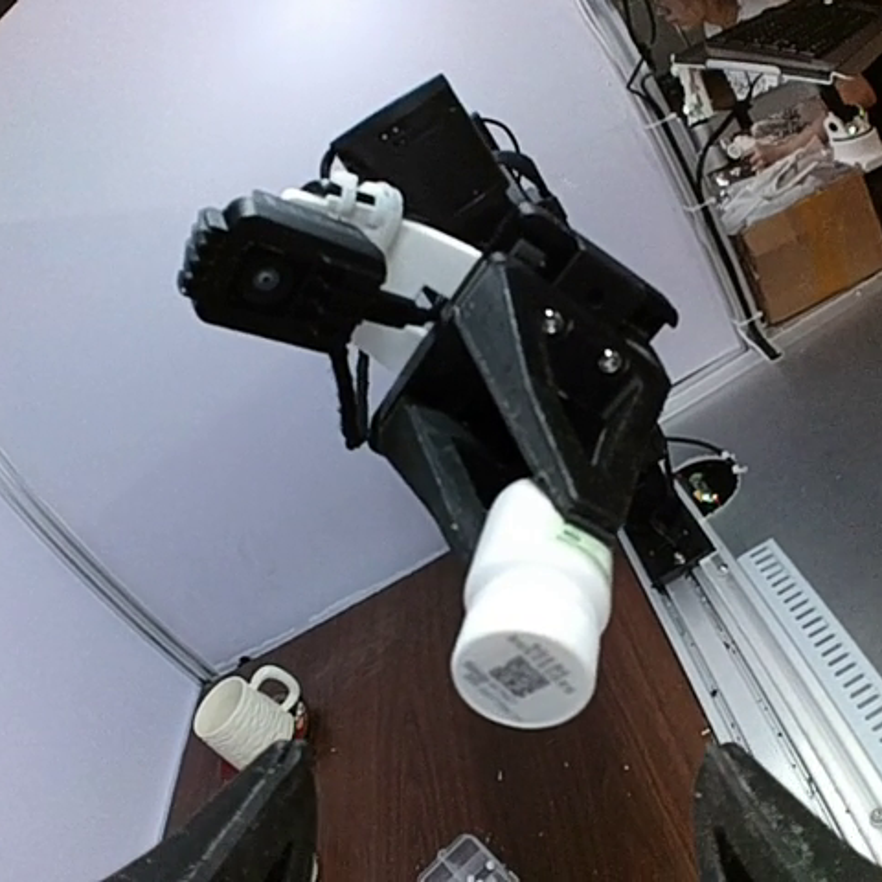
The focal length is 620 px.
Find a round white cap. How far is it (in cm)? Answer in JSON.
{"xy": [530, 638], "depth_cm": 9.9}
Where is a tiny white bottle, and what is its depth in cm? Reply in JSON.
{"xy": [542, 574], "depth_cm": 11.0}
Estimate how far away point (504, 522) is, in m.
0.128
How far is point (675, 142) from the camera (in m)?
0.649
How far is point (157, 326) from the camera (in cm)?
69.7
